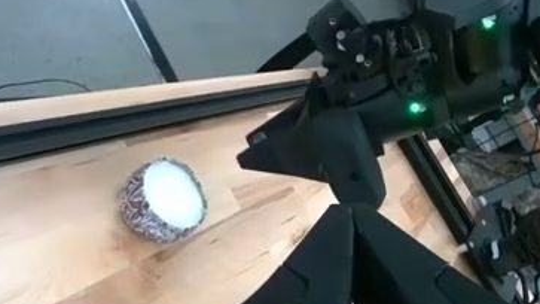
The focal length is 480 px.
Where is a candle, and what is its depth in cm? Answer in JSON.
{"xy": [164, 200], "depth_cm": 35.5}
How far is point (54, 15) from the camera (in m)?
1.510
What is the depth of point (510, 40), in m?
0.304
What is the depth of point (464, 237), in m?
0.790
